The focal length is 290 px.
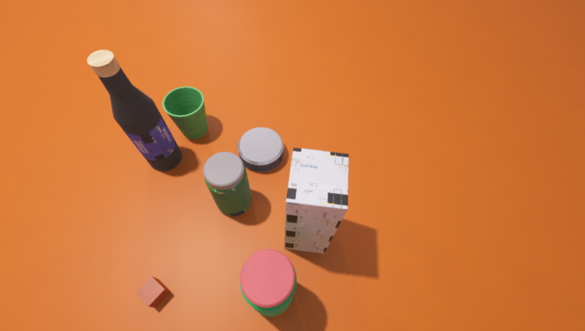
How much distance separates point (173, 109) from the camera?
54.4 cm

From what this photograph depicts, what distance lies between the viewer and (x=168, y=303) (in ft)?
1.398

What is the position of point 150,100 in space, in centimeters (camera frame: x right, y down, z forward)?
(-21.2, -9.7, 43.1)

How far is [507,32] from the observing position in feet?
2.571

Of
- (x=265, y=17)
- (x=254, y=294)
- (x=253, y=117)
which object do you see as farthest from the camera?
(x=265, y=17)

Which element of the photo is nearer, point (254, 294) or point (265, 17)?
point (254, 294)

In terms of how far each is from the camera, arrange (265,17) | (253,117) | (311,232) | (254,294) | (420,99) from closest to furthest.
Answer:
1. (254,294)
2. (311,232)
3. (253,117)
4. (420,99)
5. (265,17)

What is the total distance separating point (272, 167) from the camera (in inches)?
20.95

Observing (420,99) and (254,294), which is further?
(420,99)

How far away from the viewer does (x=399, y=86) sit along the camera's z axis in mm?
667

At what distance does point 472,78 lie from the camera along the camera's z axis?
2.258ft

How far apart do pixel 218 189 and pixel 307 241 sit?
149mm

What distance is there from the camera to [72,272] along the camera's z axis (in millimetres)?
443

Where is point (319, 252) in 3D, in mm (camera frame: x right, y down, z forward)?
(43, 139, 465)

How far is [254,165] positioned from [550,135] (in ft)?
2.038

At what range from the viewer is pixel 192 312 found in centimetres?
42.1

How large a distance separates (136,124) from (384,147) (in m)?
0.442

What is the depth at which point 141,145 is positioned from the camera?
1.517ft

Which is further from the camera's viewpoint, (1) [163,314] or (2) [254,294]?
(1) [163,314]

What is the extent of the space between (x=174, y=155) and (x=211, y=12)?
47.6cm

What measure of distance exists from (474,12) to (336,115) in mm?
581

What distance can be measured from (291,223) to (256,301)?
9.9 centimetres

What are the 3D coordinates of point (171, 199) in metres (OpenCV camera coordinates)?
(-0.213, 0.060, 0.508)
